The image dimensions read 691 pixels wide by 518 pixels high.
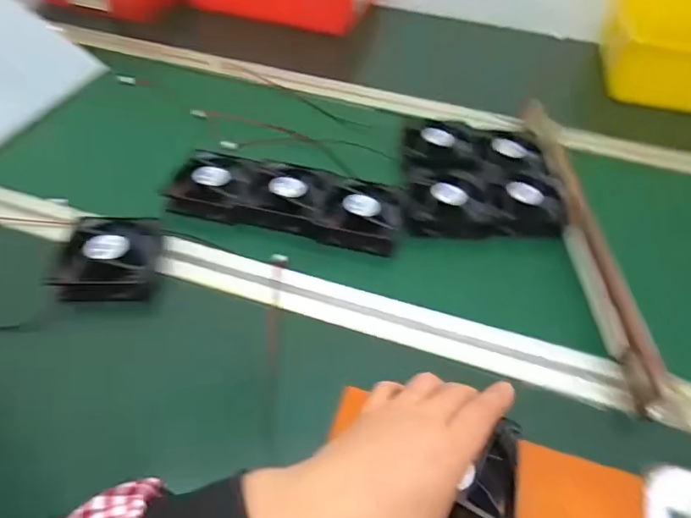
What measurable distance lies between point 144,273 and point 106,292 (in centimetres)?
3.5

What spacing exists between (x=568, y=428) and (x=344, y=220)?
0.273 m

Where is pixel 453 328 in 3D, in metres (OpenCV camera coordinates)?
(0.092, 0.060, 0.422)

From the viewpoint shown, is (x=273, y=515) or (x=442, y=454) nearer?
(x=273, y=515)

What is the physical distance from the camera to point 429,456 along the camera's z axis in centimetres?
25.4

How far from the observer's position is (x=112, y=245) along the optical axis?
1.414 feet

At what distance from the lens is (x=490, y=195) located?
508 millimetres

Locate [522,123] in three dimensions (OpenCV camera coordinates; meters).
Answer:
(0.219, -0.167, 0.611)

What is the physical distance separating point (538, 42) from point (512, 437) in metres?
0.769

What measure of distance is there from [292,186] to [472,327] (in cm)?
22.5

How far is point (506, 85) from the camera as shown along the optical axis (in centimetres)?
93.2

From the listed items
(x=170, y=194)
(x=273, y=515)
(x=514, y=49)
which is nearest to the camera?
(x=273, y=515)

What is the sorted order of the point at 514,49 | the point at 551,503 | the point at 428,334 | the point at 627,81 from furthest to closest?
the point at 514,49
the point at 627,81
the point at 428,334
the point at 551,503

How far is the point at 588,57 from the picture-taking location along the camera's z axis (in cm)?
79.9

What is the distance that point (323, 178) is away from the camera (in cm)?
51.2

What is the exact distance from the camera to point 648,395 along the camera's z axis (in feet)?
1.202

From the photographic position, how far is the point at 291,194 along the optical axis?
1.633 feet

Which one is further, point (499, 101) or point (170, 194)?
point (499, 101)

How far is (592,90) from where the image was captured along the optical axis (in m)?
0.821

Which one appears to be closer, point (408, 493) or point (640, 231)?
point (408, 493)

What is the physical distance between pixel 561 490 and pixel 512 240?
0.833 ft

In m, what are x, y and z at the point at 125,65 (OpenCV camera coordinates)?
(-0.302, -0.266, 0.679)

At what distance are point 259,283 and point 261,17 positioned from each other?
1.816 ft
